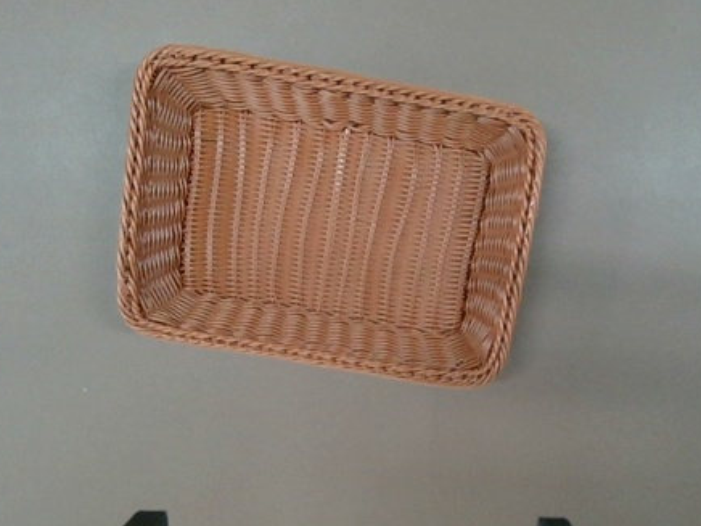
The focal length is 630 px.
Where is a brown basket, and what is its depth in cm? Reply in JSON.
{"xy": [320, 216], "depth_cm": 58.2}
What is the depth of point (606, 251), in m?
0.59
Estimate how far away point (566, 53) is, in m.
0.56
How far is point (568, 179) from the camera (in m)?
0.58
